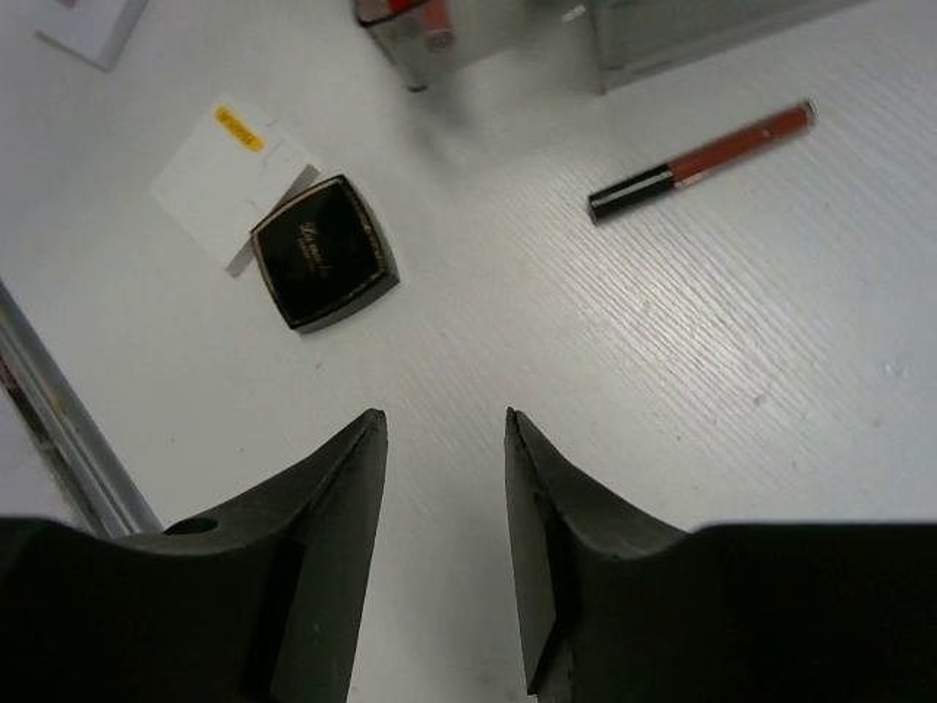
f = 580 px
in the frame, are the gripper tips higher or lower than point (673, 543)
higher
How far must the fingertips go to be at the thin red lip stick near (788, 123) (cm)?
22.0cm
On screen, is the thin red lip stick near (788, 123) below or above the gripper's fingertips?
above
